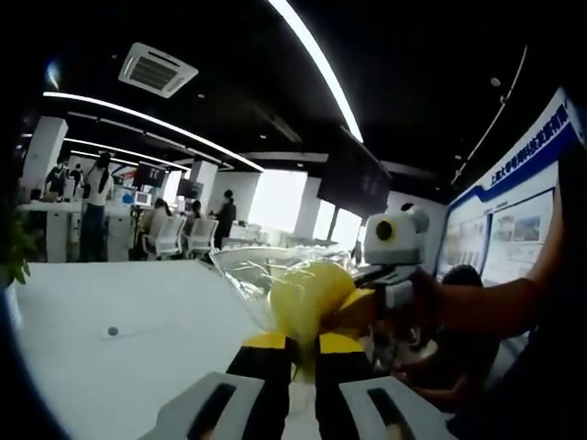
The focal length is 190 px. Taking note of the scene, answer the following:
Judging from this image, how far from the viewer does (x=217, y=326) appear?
0.55 meters

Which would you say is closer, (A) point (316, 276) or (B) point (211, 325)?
(A) point (316, 276)

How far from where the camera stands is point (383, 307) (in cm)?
17.3

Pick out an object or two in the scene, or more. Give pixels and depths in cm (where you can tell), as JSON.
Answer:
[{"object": "white tabletop", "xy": [118, 339]}, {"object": "clear plastic bag", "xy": [261, 270]}, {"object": "soft yellow block", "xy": [307, 298], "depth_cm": 11.3}]

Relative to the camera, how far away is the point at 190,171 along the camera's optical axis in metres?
5.09

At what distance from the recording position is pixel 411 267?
0.21m

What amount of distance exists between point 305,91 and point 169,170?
534.3cm

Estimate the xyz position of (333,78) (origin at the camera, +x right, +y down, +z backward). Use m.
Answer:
(0.251, -1.343, -1.221)

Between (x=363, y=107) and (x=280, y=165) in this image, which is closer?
(x=363, y=107)

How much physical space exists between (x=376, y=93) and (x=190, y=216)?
10.264 ft

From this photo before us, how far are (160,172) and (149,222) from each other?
94.4 centimetres

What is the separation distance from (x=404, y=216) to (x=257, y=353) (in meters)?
0.22

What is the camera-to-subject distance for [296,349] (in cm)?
10.4

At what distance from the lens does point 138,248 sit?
201.2cm

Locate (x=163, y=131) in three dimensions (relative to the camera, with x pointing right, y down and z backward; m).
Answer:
(-3.499, -2.635, -3.358)

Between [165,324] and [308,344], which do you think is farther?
[165,324]

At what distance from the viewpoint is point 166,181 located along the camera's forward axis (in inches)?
188.64

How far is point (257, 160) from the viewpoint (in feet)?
16.53
